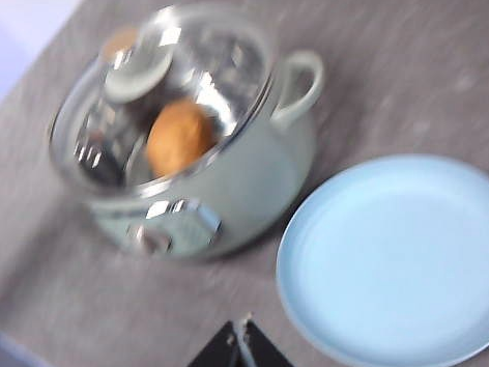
Operator: Robot, how far are your fingertips from the lid at (204, 53) (centimeters)?
Robot: about 42.0 cm
Operator: Operator question: is the light-blue plate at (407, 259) to the gripper's left in this view?
Robot: no
Operator: The light-blue plate — how far ahead of the fingertips along the approach axis (centimeters)?
Robot: about 25.3 cm
